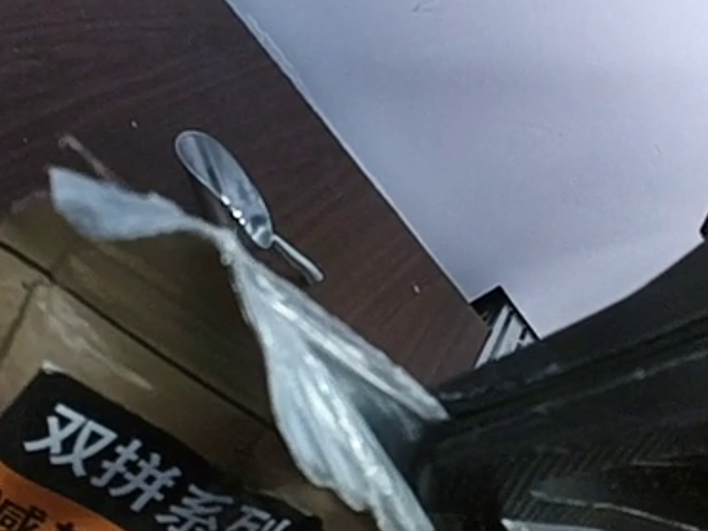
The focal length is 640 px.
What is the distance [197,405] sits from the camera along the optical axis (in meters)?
0.083

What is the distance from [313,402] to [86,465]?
0.039 meters

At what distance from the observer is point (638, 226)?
2.224 ft

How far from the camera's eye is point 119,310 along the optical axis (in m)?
0.077

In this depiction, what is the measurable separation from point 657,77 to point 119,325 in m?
0.661

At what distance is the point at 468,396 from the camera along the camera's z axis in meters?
0.081

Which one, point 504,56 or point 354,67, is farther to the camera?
point 354,67

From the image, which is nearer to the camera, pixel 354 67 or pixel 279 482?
pixel 279 482

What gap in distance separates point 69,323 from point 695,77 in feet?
2.205

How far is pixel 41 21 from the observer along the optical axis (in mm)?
483

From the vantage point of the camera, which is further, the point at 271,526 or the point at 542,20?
the point at 542,20

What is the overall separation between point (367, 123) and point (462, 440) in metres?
0.705

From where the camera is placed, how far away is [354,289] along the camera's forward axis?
1.991 feet

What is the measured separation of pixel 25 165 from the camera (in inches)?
16.38

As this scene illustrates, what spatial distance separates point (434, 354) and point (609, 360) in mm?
574

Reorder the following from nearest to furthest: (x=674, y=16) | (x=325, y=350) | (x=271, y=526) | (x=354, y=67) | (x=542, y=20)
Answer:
(x=325, y=350)
(x=271, y=526)
(x=674, y=16)
(x=542, y=20)
(x=354, y=67)

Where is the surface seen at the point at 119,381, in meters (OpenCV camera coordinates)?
(-0.031, 0.016, 0.081)

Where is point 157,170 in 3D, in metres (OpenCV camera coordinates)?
(-0.161, -0.075, 0.504)

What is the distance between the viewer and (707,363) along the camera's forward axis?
7.2 centimetres

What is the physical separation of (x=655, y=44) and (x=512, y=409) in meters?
0.638

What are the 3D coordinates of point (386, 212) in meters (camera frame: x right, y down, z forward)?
(0.036, -0.058, 0.713)

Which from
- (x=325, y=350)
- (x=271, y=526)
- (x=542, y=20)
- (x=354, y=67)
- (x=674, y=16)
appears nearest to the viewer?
(x=325, y=350)

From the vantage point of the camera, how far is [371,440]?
7.8cm
